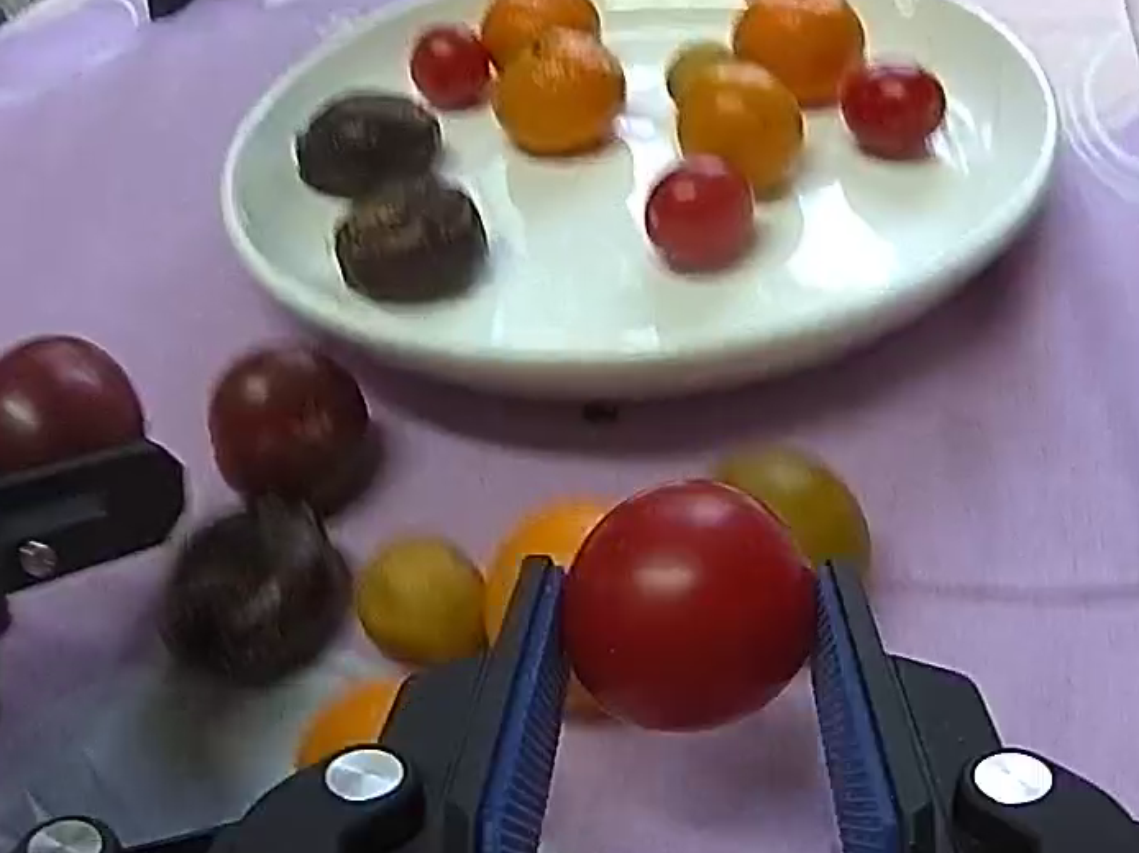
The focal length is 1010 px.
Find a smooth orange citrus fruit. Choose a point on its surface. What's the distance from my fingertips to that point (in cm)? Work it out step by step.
Where the fingertips would meet: at (699, 609), depth ≈ 12.9 cm
Smooth orange citrus fruit: at (736, 114), depth ≈ 28.4 cm
Ahead = object depth − fingertip depth = 28.4 − 12.9 = 15.5 cm
Right of the fingertips ≈ 1.2 cm
Down from the fingertips ≈ -9.8 cm
Total distance = √(ahead² + right² + down²) = √(15.5² + 1.2² + (-9.8)²) = 18.4 cm
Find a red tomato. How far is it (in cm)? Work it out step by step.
Location: (690, 594)
Edge pixels: (597, 698), (775, 520)
Size in pixels = √((775 − 597)² + (698 − 520)²) = 252 px
Actual size ≈ 2.9 cm
Depth = focal length × actual size ÷ size in pixels = 1010 × 2.9 ÷ 252 = 11.6 cm
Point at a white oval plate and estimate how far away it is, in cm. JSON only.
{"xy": [571, 314], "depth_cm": 26.5}
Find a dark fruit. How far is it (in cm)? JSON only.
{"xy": [289, 417], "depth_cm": 20.9}
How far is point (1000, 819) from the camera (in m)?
0.071
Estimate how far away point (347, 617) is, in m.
0.202
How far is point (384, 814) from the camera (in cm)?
7.2
